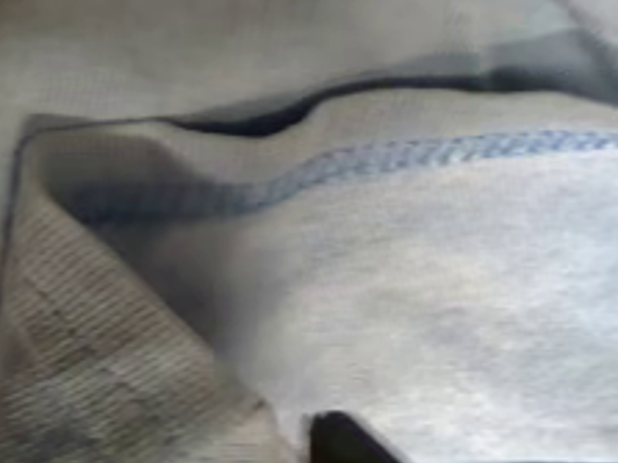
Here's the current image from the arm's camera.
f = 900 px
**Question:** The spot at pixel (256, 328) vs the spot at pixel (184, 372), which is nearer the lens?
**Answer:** The closer one is the spot at pixel (184, 372).

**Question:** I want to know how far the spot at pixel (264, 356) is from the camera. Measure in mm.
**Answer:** Approximately 128 mm.

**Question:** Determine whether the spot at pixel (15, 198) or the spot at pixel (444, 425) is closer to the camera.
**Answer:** Pretty sure it's the spot at pixel (15, 198).

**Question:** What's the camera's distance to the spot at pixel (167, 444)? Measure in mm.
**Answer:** Approximately 102 mm.

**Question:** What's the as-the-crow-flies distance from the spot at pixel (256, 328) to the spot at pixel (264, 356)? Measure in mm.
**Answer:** Looks like 6 mm.

